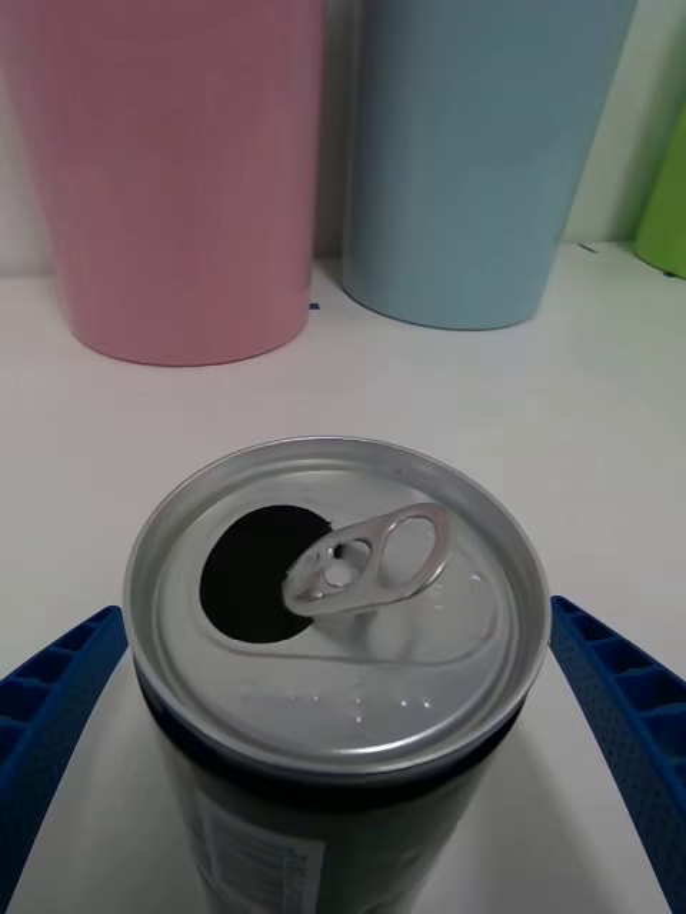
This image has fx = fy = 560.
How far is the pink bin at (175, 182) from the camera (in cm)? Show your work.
Actual size ≈ 13.7 cm
Opposite edges: (37, 182), (315, 182)
Size in pixels = 315 - 37 = 278 px
Distance = focal length * actual size / size in pixels = 560 * 13.7 / 278 = 27.6 cm
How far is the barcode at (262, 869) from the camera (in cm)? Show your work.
Actual size ≈ 1.6 cm
Opposite edges: (208, 848), (318, 892)
Size in pixels = sqrt((318 - 208)^2 + (892 - 848)^2) = 118 px
Distance = focal length * actual size / size in pixels = 560 * 1.6 / 118 = 7.6 cm
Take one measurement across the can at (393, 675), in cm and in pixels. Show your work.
Actual size ≈ 4.5 cm
Opposite edges: (137, 675), (535, 675)
Size in pixels = 535 - 137 = 398 px
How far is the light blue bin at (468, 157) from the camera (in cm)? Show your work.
Actual size ≈ 14.0 cm
Opposite edges: (351, 154), (583, 166)
Size in pixels = sqrt((583 - 351)^2 + (166 - 154)^2) = 232 px
Distance = focal length * actual size / size in pixels = 560 * 14.0 / 232 = 33.8 cm
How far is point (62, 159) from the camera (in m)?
0.249
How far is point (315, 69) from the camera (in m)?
0.269
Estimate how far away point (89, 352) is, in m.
0.320
